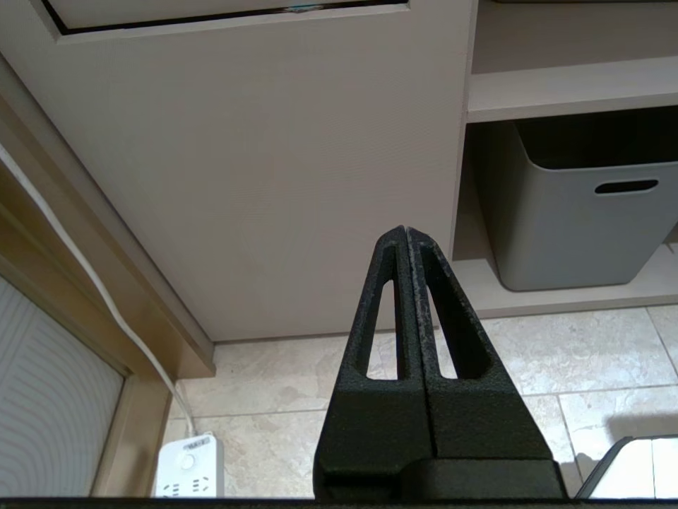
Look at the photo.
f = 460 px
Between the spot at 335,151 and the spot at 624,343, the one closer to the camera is the spot at 335,151.
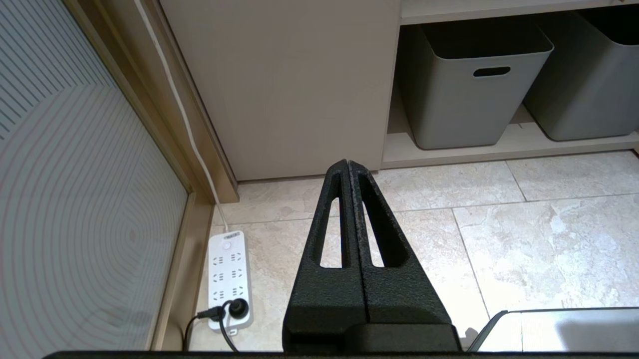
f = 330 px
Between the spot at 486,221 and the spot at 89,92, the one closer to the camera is the spot at 89,92.
